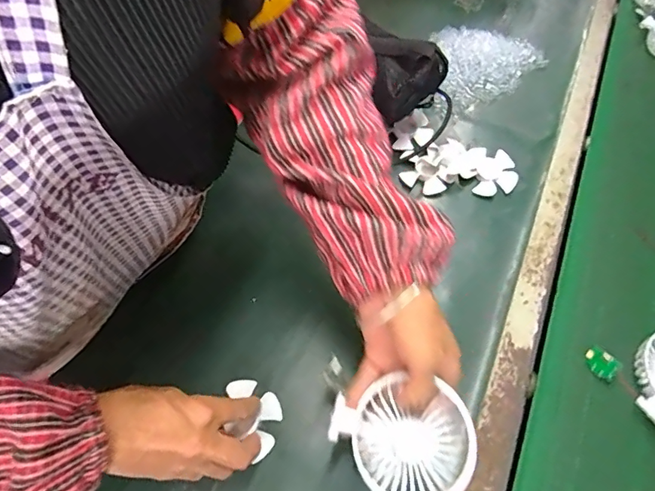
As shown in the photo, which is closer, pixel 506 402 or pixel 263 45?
pixel 263 45

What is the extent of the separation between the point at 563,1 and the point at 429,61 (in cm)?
42.5

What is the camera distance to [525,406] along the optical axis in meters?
0.465

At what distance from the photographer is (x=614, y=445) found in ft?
1.429

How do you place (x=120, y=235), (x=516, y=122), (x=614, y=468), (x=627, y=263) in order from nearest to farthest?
(x=120, y=235)
(x=614, y=468)
(x=627, y=263)
(x=516, y=122)

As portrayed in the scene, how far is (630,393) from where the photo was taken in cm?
44.6

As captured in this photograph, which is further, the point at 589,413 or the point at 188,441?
the point at 589,413

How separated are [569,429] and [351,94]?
38.0 cm

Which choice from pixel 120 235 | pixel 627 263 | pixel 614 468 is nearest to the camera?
pixel 120 235

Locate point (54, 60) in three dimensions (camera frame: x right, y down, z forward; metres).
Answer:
(-0.108, -0.075, 0.188)

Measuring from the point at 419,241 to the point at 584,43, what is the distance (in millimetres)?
553

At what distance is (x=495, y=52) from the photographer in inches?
25.22

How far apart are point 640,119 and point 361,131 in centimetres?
49.7

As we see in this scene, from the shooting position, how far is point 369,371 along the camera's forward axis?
38.6 centimetres

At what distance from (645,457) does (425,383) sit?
25.3 cm

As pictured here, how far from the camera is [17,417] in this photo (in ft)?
1.022

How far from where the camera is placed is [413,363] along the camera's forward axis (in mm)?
343

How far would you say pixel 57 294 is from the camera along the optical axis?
321 millimetres

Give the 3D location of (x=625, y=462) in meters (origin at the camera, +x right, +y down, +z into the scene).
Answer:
(0.276, 0.198, 0.427)

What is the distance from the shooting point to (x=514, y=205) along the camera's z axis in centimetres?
54.7

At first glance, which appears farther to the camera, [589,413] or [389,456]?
[589,413]

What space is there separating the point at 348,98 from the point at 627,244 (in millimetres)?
403

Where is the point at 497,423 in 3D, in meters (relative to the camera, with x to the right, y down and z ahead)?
(0.164, 0.168, 0.448)
